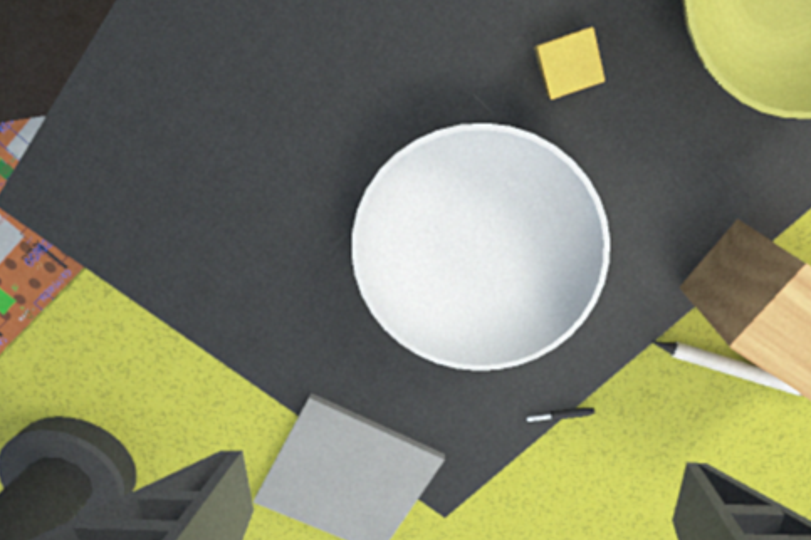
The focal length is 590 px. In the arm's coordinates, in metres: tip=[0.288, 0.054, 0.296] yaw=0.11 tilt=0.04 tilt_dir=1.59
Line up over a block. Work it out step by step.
Block: pixel (570, 62)
Where the gripper would land: (474, 160)
Error right in the image ≈ 0.049 m
Error up in the image ≈ 0.056 m
Image right, in the arm's axes = (cos(yaw), sin(yaw)) = (cos(0.11), sin(0.11)) = (0.994, 0.110)
Image up, in the arm's axes = (-sin(yaw), cos(yaw)) = (-0.110, 0.994)
Move = error right × image right + error up × image up = 0.049 × (0.994, 0.110) + 0.056 × (-0.110, 0.994) = (0.043, 0.061) m
Target = tip + move = (0.288, 0.054) + (0.043, 0.061) = (0.331, 0.115) m
Distance to move = √(0.043² + 0.061²) = 0.075 m
Already lined up (within 0.02 m)? 0.075 ≥ 0.02, so no
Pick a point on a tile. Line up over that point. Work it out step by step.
Tile: pixel (348, 475)
Where the gripper would land: (474, 160)
Error right in the image ≈ -0.088 m
Error up in the image ≈ -0.239 m
Image right, in the arm's axes = (cos(yaw), sin(yaw)) = (cos(0.11), sin(0.11)) = (0.994, 0.110)
Image up, in the arm's axes = (-sin(yaw), cos(yaw)) = (-0.110, 0.994)
Move = error right × image right + error up × image up = -0.088 × (0.994, 0.110) + (-0.239) × (-0.110, 0.994) = (-0.061, -0.247) m
Target = tip + move = (0.288, 0.054) + (-0.061, -0.247) = (0.227, -0.193) m
Distance to move = √((-0.061)² + (-0.247)²) = 0.254 m
Already lined up (within 0.02 m)? 0.254 ≥ 0.02, so no
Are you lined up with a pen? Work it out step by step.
Pen: pixel (722, 364)
Where the gripper would land: (474, 160)
Error right in the image ≈ 0.177 m
Error up in the image ≈ -0.131 m
Image right, in the arm's axes = (cos(yaw), sin(yaw)) = (cos(0.11), sin(0.11)) = (0.994, 0.110)
Image up, in the arm's axes = (-sin(yaw), cos(yaw)) = (-0.110, 0.994)
Move = error right × image right + error up × image up = 0.177 × (0.994, 0.110) + (-0.131) × (-0.110, 0.994) = (0.190, -0.111) m
Target = tip + move = (0.288, 0.054) + (0.190, -0.111) = (0.478, -0.057) m
Distance to move = √(0.190² + (-0.111)²) = 0.220 m
Lined up (within 0.02 m)? 0.220 ≥ 0.02, so no
